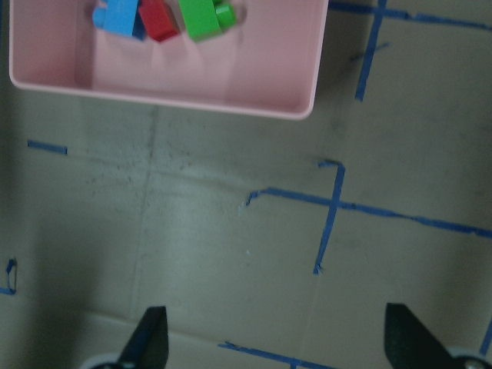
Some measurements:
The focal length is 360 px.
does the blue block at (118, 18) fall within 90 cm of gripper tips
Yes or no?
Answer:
Yes.
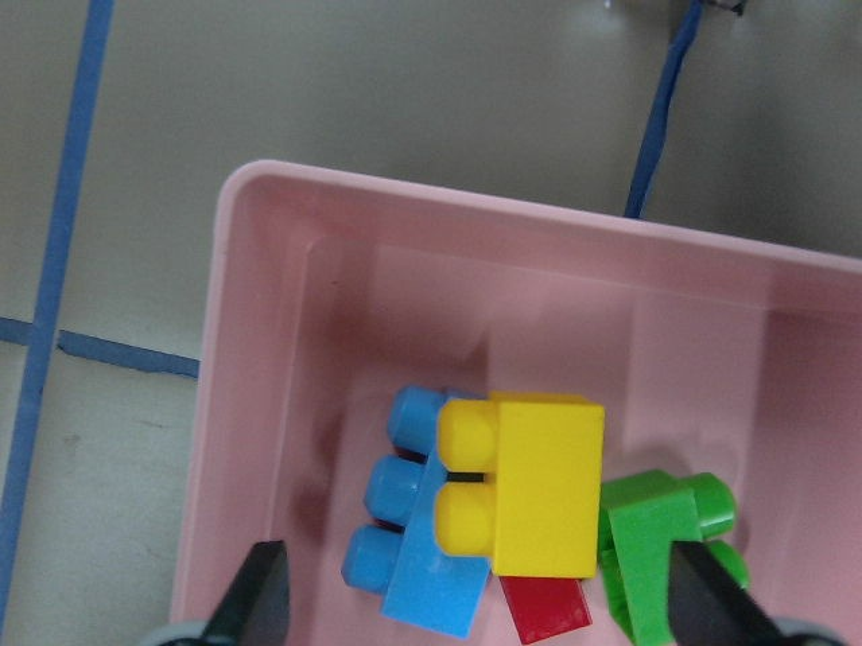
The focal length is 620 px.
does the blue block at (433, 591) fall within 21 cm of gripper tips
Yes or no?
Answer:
Yes.
